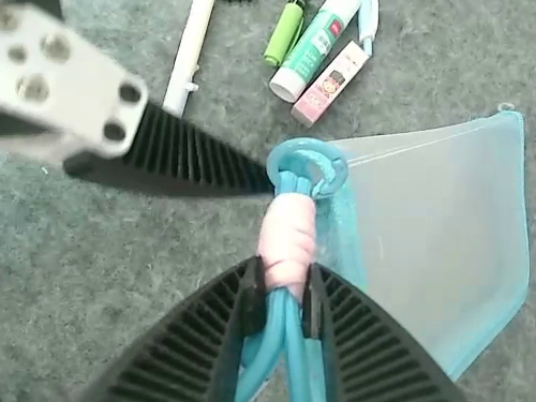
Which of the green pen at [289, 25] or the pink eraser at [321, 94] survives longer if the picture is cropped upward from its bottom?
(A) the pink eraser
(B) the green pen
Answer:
(B)
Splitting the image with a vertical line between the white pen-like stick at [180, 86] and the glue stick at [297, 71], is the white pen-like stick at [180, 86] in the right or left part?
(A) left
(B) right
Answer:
(A)
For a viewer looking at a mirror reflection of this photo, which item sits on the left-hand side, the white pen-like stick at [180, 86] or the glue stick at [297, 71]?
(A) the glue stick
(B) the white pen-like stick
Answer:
(A)
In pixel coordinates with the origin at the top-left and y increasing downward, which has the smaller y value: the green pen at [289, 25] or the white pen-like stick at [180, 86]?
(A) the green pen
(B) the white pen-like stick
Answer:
(A)
